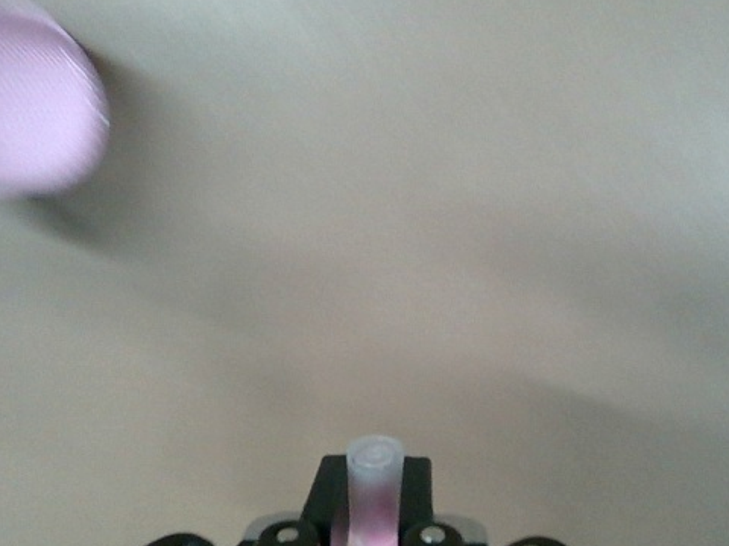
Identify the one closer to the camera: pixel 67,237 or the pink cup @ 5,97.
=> the pink cup @ 5,97
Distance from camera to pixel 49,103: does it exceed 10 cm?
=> yes
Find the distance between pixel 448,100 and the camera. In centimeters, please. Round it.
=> roughly 26 cm
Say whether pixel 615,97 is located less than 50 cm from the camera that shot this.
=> yes
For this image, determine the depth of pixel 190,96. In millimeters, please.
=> roughly 275 mm
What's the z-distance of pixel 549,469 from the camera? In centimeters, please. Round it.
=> roughly 29 cm
